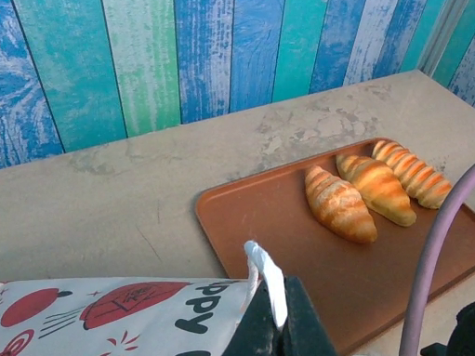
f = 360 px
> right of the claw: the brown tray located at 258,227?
No
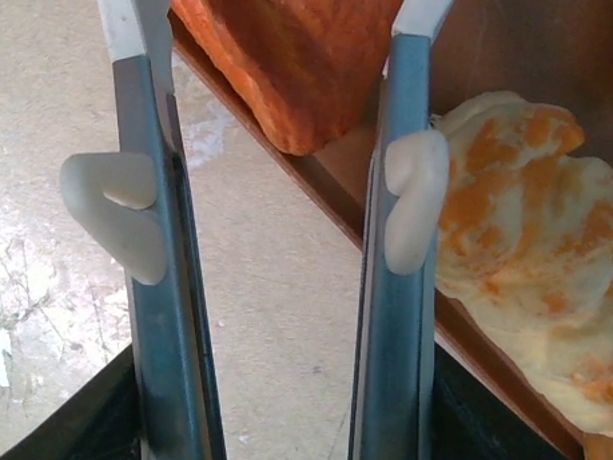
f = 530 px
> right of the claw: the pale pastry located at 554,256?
Yes
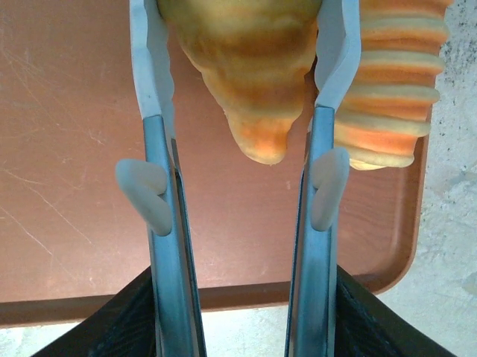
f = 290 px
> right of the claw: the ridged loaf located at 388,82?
Yes
